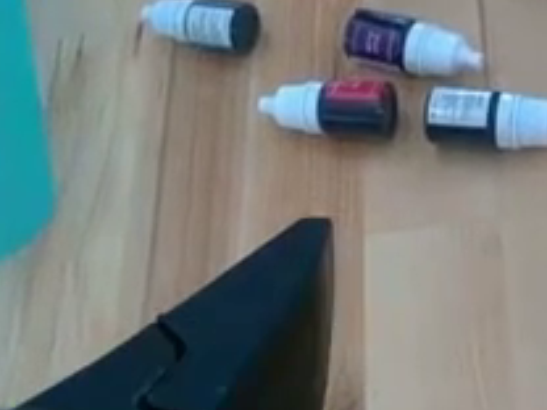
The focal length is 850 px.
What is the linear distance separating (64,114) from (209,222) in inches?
3.37

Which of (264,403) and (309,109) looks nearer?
(264,403)

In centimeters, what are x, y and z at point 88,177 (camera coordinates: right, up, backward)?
(-6.8, 1.1, -33.1)

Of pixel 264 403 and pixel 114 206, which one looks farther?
pixel 114 206

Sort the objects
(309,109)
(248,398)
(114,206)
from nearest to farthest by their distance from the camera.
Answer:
1. (248,398)
2. (309,109)
3. (114,206)

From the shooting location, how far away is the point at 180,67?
33.7 cm

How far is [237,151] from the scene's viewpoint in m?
0.310

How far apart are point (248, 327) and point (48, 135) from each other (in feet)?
0.934

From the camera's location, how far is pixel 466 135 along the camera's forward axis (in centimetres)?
26.5

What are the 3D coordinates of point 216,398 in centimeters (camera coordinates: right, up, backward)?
(-0.4, -1.4, -6.5)

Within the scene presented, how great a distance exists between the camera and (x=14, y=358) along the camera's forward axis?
1.017 ft

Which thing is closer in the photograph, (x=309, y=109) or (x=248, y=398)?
(x=248, y=398)

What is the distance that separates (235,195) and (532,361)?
117 mm

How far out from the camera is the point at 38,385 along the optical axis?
302 mm

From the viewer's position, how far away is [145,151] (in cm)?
32.5

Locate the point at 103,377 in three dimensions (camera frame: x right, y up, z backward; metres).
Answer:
(-0.013, -0.013, -0.069)

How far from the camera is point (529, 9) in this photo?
11.39 inches

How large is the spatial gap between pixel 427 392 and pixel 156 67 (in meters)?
0.168

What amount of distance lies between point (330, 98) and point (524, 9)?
7.8 centimetres

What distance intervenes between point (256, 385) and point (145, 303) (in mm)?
233

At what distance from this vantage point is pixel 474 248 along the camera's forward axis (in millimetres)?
263

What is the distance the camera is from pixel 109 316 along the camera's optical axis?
303 millimetres

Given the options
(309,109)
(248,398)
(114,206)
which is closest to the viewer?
(248,398)
